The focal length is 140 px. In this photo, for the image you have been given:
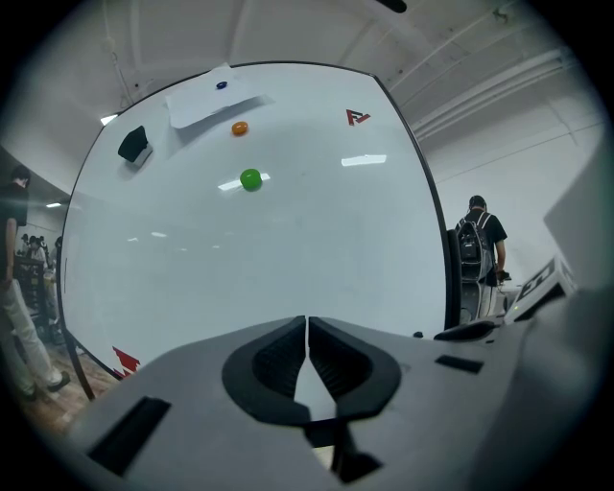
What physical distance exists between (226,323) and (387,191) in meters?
0.316

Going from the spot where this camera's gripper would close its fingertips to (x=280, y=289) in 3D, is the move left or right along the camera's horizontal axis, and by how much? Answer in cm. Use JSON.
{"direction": "left", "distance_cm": 4.2}

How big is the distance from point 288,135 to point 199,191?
6.86 inches

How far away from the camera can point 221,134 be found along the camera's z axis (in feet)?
0.668

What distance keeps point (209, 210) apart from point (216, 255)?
0.222ft

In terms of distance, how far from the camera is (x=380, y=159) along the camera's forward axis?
227 millimetres

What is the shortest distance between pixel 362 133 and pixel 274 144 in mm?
172

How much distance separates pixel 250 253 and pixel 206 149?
0.209 meters

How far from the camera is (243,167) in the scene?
199 millimetres

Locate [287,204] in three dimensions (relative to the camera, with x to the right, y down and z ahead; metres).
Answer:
(-0.027, -0.057, 0.197)

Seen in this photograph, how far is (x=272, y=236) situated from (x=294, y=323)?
12.2 centimetres

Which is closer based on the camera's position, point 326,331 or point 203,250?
point 326,331

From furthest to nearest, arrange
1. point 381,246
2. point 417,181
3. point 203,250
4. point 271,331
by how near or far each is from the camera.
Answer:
point 417,181 > point 381,246 > point 203,250 > point 271,331

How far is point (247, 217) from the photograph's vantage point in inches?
7.43

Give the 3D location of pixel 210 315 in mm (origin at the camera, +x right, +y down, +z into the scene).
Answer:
(-131, 96, 165)

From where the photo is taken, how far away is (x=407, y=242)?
208 mm

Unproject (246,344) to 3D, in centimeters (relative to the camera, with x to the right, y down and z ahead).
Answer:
(-3.1, 5.0, 6.2)

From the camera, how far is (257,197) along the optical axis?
194mm

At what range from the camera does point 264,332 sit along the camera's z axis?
0.254 ft

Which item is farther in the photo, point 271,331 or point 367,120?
point 367,120

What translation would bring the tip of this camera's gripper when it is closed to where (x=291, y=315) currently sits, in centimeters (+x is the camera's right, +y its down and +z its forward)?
(-2.8, 3.8, 6.6)

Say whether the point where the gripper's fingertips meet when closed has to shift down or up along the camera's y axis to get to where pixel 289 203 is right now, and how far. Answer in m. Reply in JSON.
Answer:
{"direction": "up", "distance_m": 0.112}

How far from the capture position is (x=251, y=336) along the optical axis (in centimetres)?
7.2

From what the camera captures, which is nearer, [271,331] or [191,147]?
[271,331]

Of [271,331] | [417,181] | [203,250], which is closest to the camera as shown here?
[271,331]

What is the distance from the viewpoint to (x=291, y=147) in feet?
0.695

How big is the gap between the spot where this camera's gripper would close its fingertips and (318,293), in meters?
0.074
